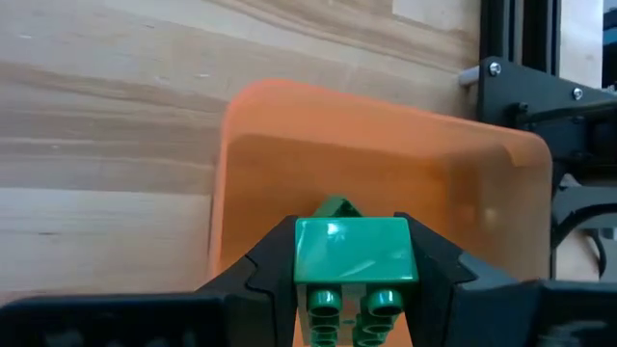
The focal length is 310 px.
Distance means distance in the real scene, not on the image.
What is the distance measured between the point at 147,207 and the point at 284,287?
0.114 metres

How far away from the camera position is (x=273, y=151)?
0.181m

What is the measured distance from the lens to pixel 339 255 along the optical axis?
0.077 metres

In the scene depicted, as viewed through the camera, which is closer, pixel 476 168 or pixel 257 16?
pixel 257 16

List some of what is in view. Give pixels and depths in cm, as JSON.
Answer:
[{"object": "green brick", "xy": [354, 253], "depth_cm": 7.8}, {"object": "orange bin", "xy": [386, 183], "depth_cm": 21.4}]

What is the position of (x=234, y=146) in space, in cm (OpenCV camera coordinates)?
(-4.3, -1.6, 17.2)

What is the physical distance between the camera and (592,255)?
0.321 m

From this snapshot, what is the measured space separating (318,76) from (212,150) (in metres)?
0.080

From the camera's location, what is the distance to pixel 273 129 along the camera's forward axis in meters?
0.177

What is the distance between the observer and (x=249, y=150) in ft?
0.575

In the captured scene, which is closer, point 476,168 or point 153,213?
point 153,213

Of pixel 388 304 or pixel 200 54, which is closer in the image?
pixel 388 304

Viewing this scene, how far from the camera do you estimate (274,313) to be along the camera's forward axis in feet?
0.197

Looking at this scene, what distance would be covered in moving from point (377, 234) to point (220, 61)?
13.6 cm

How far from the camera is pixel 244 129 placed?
6.79 inches

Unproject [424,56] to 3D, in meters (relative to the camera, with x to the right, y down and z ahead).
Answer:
(0.083, -0.088, 0.233)

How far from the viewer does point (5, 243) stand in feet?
0.429

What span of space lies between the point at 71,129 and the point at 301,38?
13.0cm
